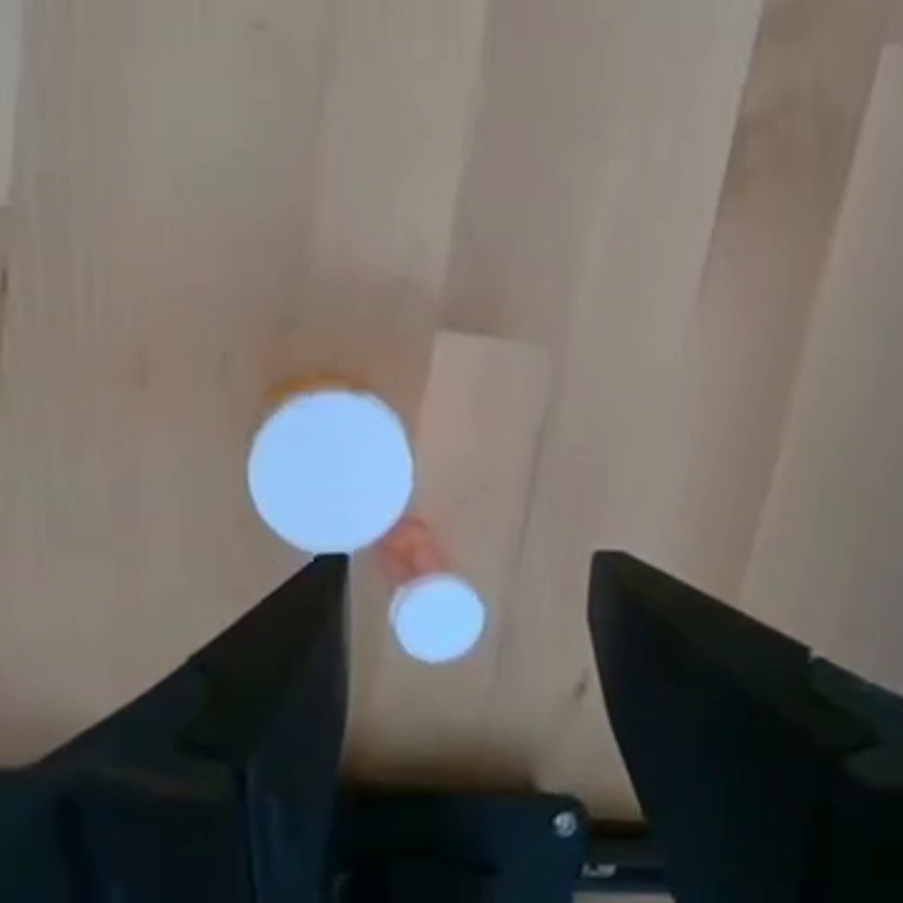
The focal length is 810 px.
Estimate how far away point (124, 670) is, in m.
0.294
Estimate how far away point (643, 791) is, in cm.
8.9
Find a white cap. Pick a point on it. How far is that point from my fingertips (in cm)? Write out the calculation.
Where the fingertips would meet: pixel (472, 585), depth ~ 10.9 cm
White cap: pixel (329, 452), depth ~ 21.8 cm
Ahead = object depth - fingertip depth = 21.8 - 10.9 = 10.9 cm
Right of the fingertips ~ -2.8 cm
Down from the fingertips ~ -1.7 cm
Distance = sqrt(ahead**2 + right**2 + down**2) = sqrt(10.9**2 + (-2.8)**2 + (-1.7)**2) = 11.4 cm
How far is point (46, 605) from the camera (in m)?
0.285
